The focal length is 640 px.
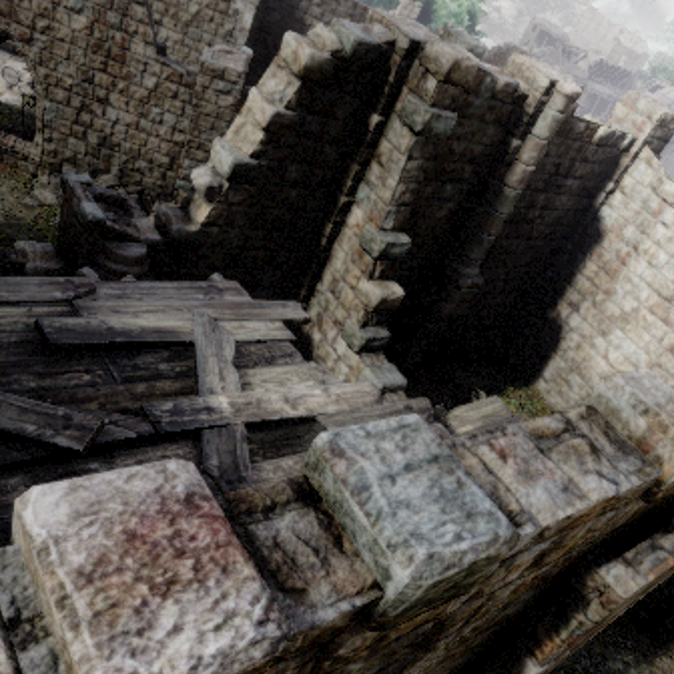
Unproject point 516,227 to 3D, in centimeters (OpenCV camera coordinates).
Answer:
(500, -286, 1849)

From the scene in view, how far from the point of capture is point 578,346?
20.1 meters

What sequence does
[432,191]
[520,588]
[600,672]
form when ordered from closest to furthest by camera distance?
1. [520,588]
2. [600,672]
3. [432,191]

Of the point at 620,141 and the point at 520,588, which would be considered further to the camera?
the point at 620,141

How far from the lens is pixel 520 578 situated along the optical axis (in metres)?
3.61

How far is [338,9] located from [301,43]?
1851cm

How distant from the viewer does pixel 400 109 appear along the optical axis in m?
13.0

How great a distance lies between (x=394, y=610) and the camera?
2325mm

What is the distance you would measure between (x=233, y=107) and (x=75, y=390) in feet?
55.4

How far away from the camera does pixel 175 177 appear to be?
22006 millimetres

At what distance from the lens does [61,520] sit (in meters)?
1.89

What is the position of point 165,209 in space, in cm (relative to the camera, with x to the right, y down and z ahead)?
(-319, -225, 1274)

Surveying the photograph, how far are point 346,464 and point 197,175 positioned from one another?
35.4 feet

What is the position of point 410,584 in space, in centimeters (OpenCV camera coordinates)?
(27, 91, 222)

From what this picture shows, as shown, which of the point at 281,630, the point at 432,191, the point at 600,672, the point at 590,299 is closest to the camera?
the point at 281,630

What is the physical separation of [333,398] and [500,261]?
1400cm

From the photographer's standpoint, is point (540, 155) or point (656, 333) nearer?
point (540, 155)

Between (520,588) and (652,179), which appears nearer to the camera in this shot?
(520,588)

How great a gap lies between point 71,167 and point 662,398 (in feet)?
69.4

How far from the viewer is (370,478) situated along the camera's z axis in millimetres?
2493

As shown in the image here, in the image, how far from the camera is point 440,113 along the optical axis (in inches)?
498

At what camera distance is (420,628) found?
3.07 m

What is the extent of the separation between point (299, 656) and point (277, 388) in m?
3.96
